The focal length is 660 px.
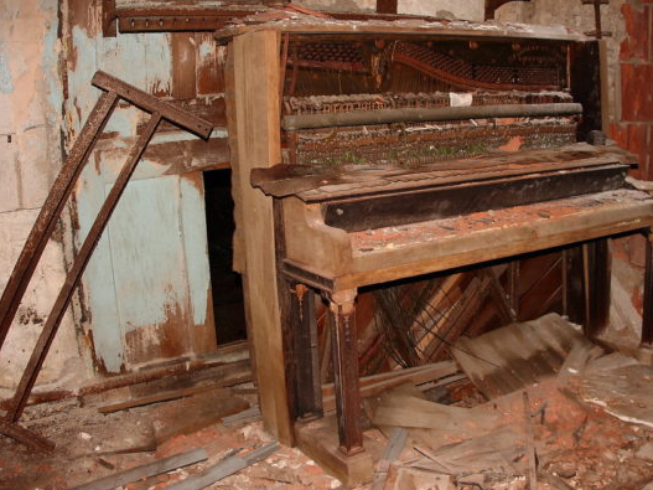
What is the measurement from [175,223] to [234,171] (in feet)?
1.66

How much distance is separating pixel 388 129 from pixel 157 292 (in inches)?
58.4

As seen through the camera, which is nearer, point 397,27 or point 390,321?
point 397,27

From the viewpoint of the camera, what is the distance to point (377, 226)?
9.45 ft

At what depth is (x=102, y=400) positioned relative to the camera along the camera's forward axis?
11.5 feet

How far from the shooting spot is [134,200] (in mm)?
3388

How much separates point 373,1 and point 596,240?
201 centimetres

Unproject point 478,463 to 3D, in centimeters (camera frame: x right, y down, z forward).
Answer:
(70, 100, 306)

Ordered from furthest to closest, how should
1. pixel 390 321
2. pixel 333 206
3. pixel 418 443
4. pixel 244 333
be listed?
pixel 244 333 > pixel 390 321 > pixel 418 443 > pixel 333 206

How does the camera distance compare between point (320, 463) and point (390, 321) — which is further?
point (390, 321)

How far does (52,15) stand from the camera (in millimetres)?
3100

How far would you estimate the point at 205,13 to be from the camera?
10.6 ft

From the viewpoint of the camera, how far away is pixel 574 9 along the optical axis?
181 inches

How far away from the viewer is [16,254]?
322 centimetres

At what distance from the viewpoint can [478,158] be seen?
11.0 feet

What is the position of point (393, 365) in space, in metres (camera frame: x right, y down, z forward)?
(0.40, 0.71, 3.92)

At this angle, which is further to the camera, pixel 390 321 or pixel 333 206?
pixel 390 321

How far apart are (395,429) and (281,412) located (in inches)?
22.9

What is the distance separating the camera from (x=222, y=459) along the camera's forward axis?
3.19m

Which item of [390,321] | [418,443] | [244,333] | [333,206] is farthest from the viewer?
[244,333]

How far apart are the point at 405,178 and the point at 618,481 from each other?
5.45 ft

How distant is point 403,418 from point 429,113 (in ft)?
5.03

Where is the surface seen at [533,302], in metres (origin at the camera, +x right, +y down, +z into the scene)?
(1.37, 0.38, 4.42)
